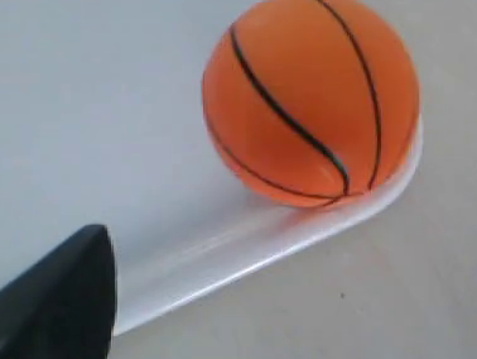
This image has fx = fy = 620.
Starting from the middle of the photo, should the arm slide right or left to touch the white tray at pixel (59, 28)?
Left
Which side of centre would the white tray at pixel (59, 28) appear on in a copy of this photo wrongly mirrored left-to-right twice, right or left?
Left
